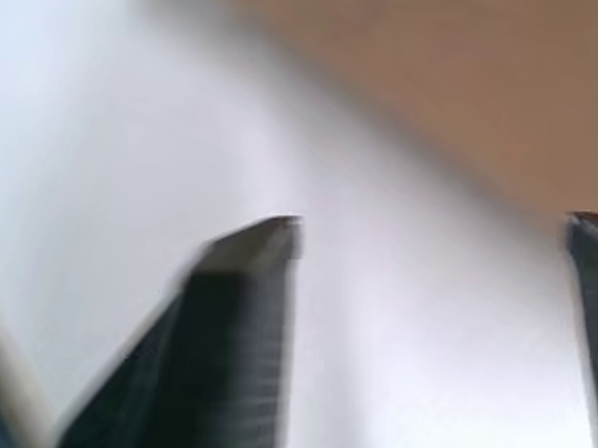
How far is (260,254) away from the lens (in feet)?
0.28

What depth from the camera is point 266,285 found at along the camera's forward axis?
0.08m

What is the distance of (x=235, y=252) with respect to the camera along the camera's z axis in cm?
8.8

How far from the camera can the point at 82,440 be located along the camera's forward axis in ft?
0.22

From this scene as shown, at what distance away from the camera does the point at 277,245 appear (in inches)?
3.59

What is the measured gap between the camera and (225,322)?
73 millimetres

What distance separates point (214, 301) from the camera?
0.247 feet

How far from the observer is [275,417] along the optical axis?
0.290 feet
